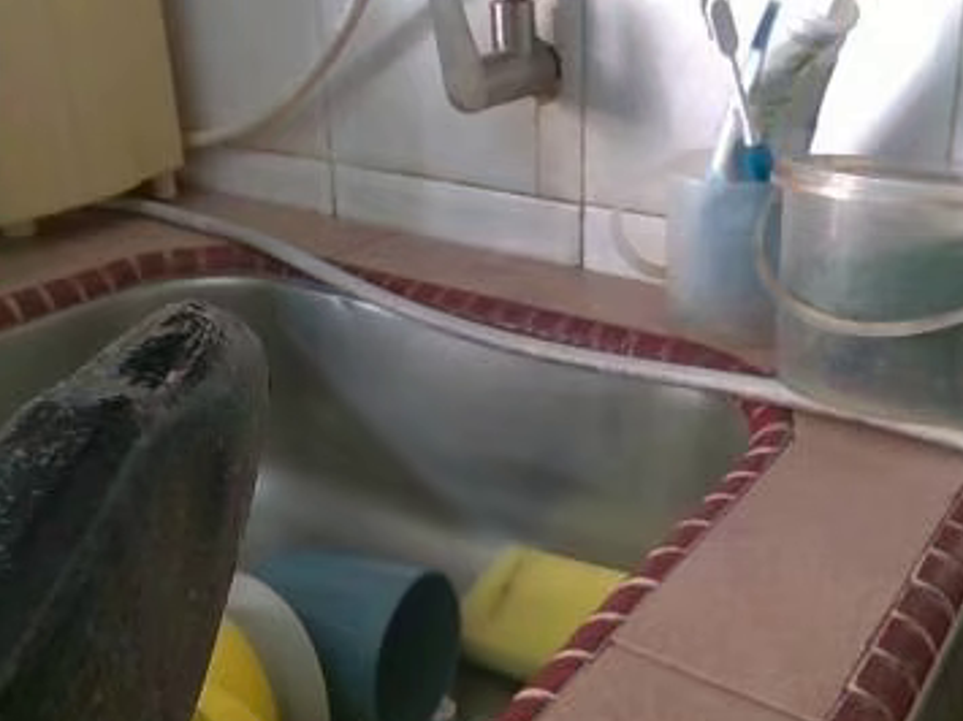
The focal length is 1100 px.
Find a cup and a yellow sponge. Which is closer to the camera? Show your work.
Cup: pixel (378, 619), depth ≈ 45.7 cm
Yellow sponge: pixel (527, 605), depth ≈ 52.4 cm
Comparison: 45.7 < 52.4
Closer to the camera: cup
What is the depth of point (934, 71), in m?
0.47
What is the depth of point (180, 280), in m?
0.63
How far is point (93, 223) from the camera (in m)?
0.69
